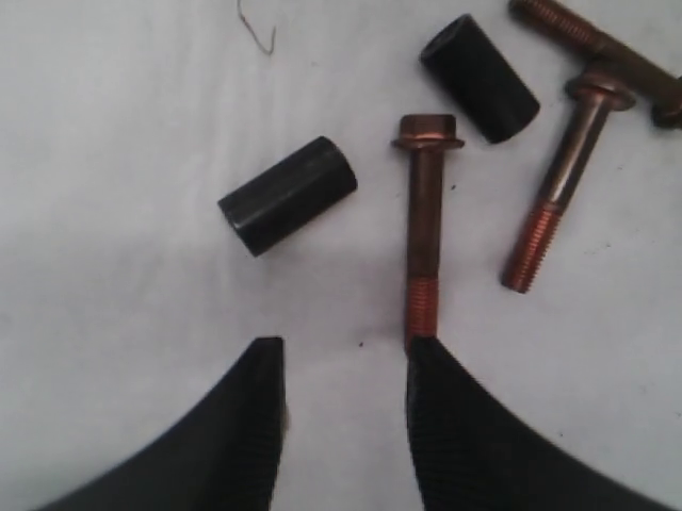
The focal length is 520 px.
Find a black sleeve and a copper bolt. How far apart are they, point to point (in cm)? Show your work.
Black sleeve: pixel (289, 195), depth ≈ 13.6 cm
Copper bolt: pixel (424, 229), depth ≈ 15.4 cm
Difference across the image ≈ 3.9 cm
Depth difference = 15.4 - 13.6 = 1.8 cm
Total distance = √(difference across the image² + depth difference²) = √(3.9² + 1.8²) = 4.3 cm
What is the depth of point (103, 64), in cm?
13.6
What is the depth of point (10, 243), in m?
0.133
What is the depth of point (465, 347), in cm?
17.0
